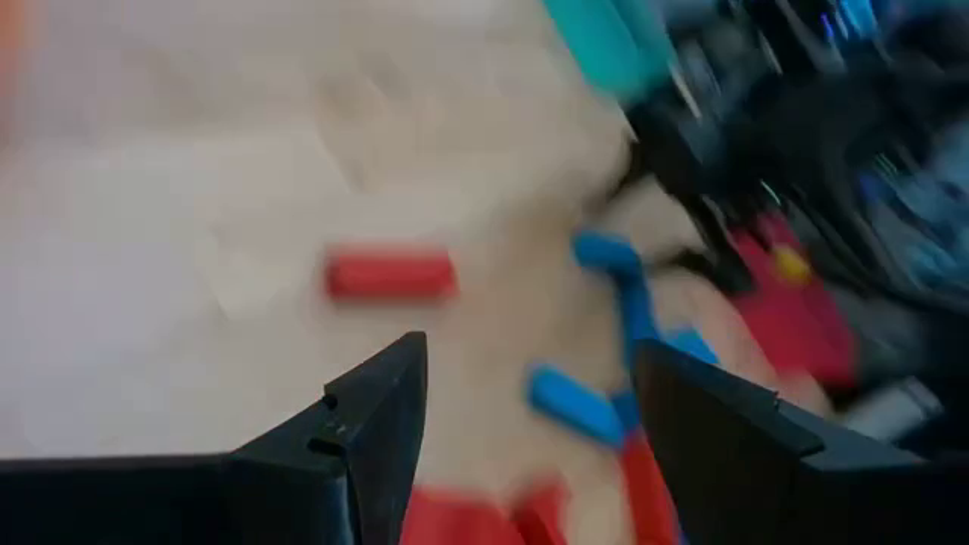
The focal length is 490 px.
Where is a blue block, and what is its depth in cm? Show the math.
Position in the image: (563, 400)
Opposite edges: (566, 425), (588, 389)
Span in pixels = √((588 - 566)² + (425 - 389)²) = 42 px
True span ≈ 3.0 cm
Depth = focal length · true span / span in pixels = 490 · 3.0 / 42 = 35.0 cm
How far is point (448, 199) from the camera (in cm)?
35.2
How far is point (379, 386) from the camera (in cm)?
7.8
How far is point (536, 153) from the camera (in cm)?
45.6
